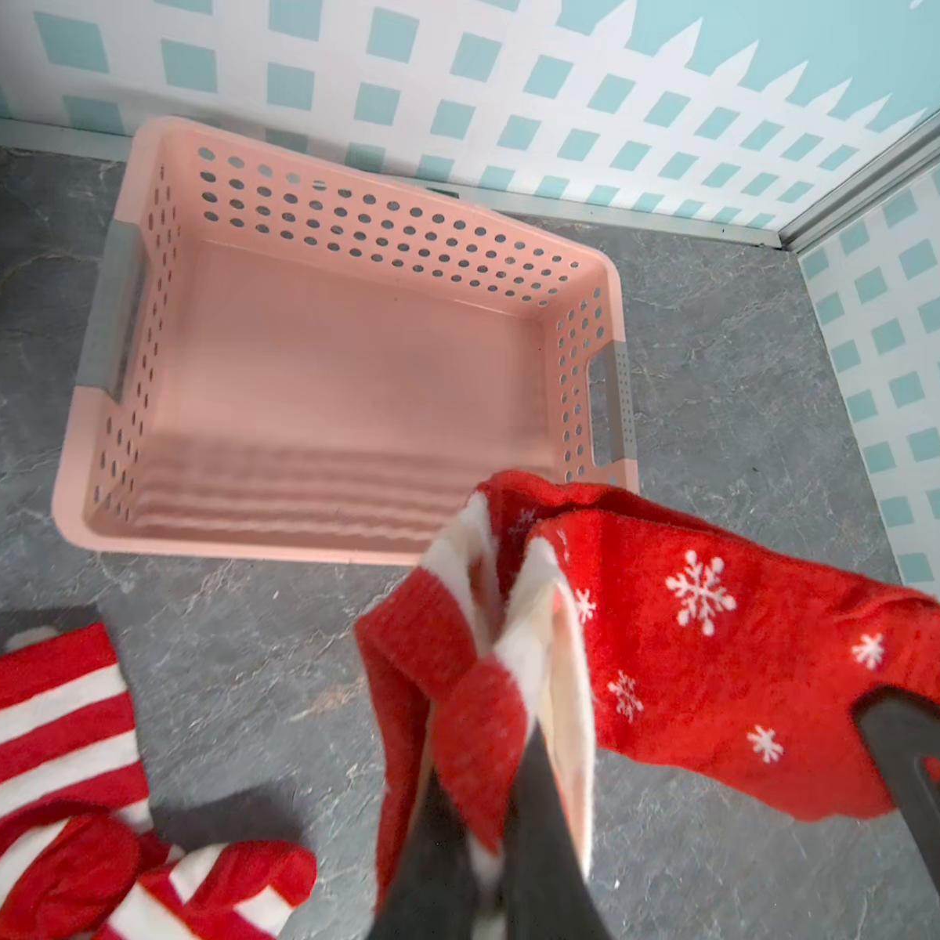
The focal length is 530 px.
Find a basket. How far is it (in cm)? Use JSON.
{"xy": [343, 338], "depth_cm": 36.3}
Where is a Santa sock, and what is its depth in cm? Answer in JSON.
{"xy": [228, 892], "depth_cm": 24.8}
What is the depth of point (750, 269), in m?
0.593
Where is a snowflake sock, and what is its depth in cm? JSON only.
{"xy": [724, 644], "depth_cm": 14.5}
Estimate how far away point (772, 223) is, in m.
0.656
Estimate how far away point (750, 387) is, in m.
0.538
